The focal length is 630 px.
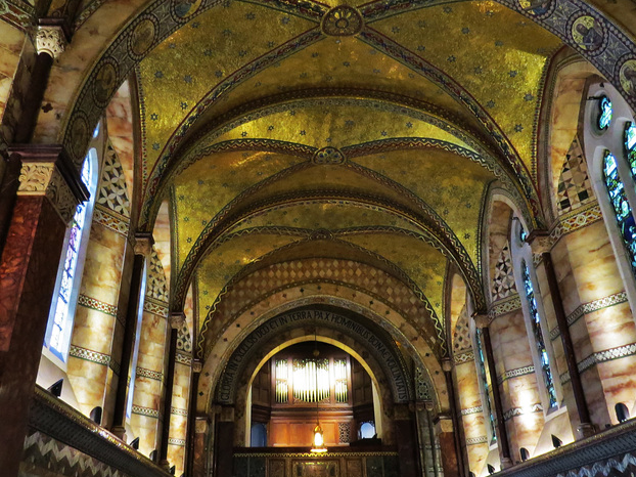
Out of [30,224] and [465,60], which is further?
[465,60]

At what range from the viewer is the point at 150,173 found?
1056 cm

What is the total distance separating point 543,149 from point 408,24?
3.15m

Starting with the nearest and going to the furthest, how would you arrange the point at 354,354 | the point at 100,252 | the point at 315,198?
the point at 100,252 < the point at 315,198 < the point at 354,354

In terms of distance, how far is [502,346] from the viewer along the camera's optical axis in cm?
1374

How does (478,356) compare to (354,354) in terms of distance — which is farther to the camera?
(354,354)

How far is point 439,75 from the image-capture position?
35.7 ft

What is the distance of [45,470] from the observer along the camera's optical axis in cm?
628

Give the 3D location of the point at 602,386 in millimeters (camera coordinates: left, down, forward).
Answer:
(-4029, 2091, 9203)

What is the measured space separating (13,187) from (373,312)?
1415 cm

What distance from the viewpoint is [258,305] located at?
18.8 m

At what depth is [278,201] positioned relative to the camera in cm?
1509

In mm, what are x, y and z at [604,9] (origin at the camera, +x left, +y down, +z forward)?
(-3340, -2668, 7471)

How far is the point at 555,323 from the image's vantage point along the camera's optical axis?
11.0m

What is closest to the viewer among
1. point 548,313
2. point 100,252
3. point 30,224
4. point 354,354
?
point 30,224

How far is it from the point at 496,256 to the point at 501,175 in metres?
3.04

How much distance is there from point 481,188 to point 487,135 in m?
2.83

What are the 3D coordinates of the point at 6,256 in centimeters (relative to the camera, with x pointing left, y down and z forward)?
(274, 16, 542)

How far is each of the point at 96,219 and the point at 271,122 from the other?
448 centimetres

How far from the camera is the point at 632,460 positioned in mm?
8092

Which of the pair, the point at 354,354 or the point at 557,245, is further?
the point at 354,354

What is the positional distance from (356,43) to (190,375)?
32.5 ft

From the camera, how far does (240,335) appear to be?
18463mm
